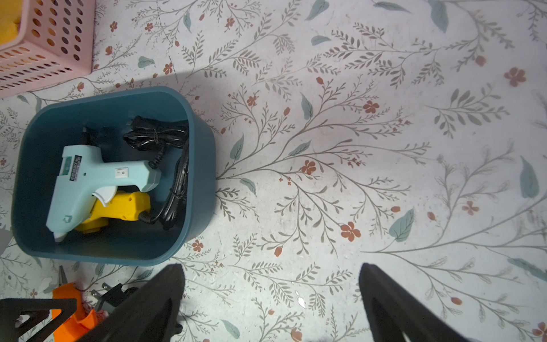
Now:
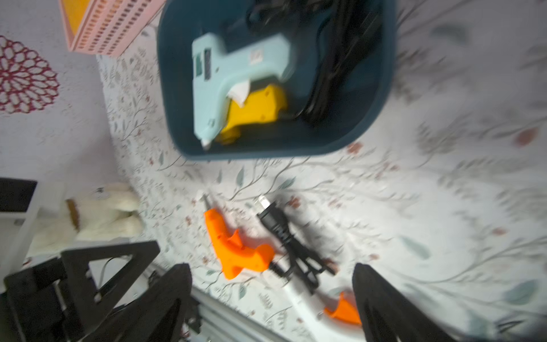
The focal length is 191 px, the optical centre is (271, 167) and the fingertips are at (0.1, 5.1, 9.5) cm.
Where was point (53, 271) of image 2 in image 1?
out of view
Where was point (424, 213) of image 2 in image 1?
[236, 301]
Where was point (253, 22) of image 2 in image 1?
[131, 139]
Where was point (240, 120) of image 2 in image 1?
[104, 214]
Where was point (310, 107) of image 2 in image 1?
[164, 214]
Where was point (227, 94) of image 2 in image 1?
[92, 194]
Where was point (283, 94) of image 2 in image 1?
[145, 200]
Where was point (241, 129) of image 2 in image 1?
[108, 220]
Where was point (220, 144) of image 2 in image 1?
[80, 234]
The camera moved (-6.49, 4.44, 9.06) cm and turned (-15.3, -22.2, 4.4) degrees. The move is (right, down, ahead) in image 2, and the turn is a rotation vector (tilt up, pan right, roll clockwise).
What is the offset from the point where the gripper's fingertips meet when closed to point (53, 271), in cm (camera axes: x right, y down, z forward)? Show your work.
Match in image 1: out of view, so can't triangulate
Depth ~ 15.1 cm
Right of the camera ~ -17.2 cm
Down from the camera ~ 7.7 cm
Offset = (right, down, depth) - fingertips = (-17.2, 7.7, 15.1) - (0.1, 5.1, 9.5) = (-17.3, 2.6, 5.6) cm
Would closing now pinch that exact spot? no
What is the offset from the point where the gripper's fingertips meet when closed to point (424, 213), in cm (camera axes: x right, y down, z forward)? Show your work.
Match in image 1: (236, 301)
Lens distortion: small
Corrected for the turn = (236, 301) rotated by (15.3, 22.2, -4.4) degrees = (318, 236)
Parallax in x = 318 - 424 = -106 px
Pixels from centre = 318 - 271 = 47 px
Depth = (focal length * move right - pixels from centre * move ahead) / parallax = (191 * (-6.49) - 47 * 9.06) / (-106) = (-1239.59 - 425.82) / (-106) = -1665.41 / (-106) = 15.7 cm
Right of the camera ~ 12.5 cm
Down from the camera ~ 3.6 cm
Offset = (right, down, depth) - fingertips = (12.5, 3.6, 15.7) - (0.1, 5.1, 9.5) = (12.4, -1.5, 6.2) cm
Would closing now pinch that exact spot? no
